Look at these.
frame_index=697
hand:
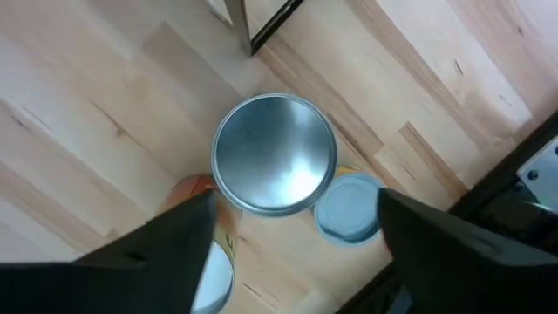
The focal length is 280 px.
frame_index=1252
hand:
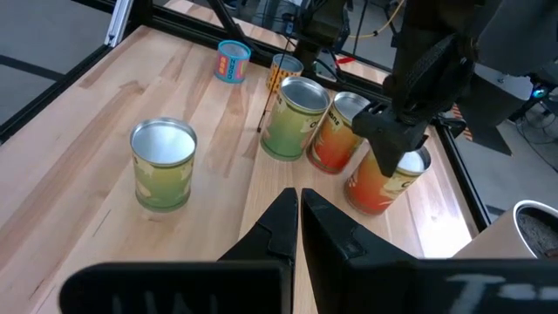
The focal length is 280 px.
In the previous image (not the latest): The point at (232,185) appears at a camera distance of 15.1 cm.
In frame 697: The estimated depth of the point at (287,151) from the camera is 14.9 cm.
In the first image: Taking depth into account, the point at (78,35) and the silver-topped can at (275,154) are 19.3 cm apart.
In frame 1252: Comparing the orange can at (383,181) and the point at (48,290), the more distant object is the orange can at (383,181).
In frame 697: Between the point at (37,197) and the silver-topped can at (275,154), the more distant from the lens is the point at (37,197).
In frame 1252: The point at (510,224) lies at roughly 33.3 cm from the camera.
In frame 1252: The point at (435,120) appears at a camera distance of 69.1 cm.
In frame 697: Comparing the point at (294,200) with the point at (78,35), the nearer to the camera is the point at (294,200).
